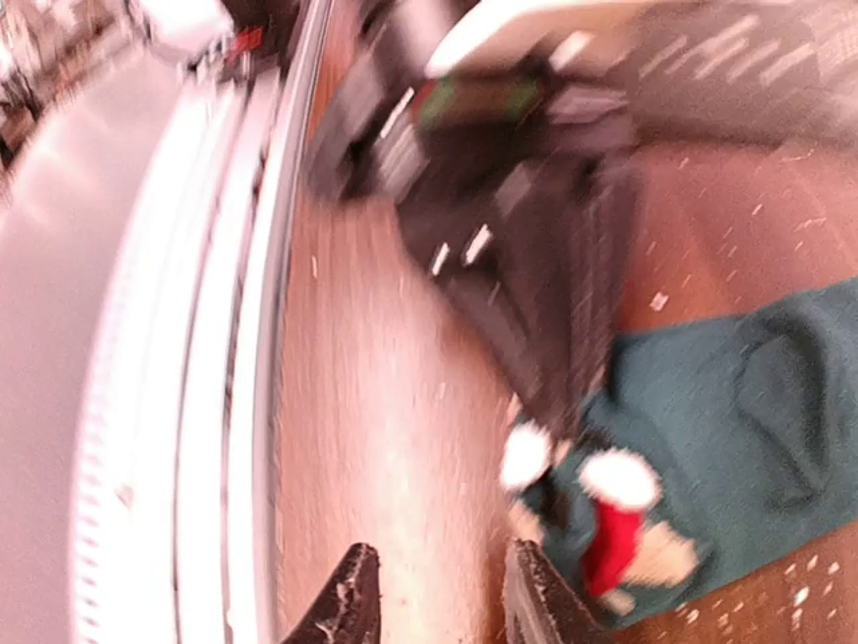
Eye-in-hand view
Q1. How far away along the pointing direction is the teal cloth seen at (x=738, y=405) from the gripper fingertips? Answer in a sentence.
A1. The teal cloth is 4.1 cm ahead.

Q2. sideways and vertical correction to aim the gripper at the teal cloth? Answer in a sentence.
A2. Translate 9.8 cm to the right and 1.1 cm up.

